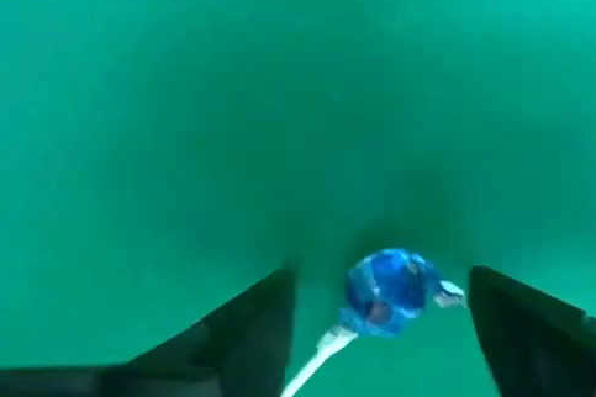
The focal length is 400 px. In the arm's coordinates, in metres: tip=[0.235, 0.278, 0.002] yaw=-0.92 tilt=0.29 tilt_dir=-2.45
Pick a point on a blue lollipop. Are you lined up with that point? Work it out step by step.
Blue lollipop: at (386, 289)
Spot straight below the gripper: (389, 284)
Offset right in the picture: about -0.001 m
Offset up in the picture: about 0.005 m
Picture right, in the arm's axes = (cos(yaw), sin(yaw)) = (cos(-0.92), sin(-0.92)) = (0.606, -0.796)
Picture up, in the arm's axes = (-sin(yaw), cos(yaw)) = (0.796, 0.606)
Move = offset right * picture right + offset up * picture up = -0.001 * (0.606, -0.796) + 0.005 * (0.796, 0.606) = (0.003, 0.004) m
Goal = tip + move = (0.235, 0.278) + (0.003, 0.004) = (0.238, 0.282) m
Distance to move = sqrt(0.003^2 + 0.004^2) = 0.005 m
Lined up (within 0.02 m)? 0.005 < 0.02, so yes
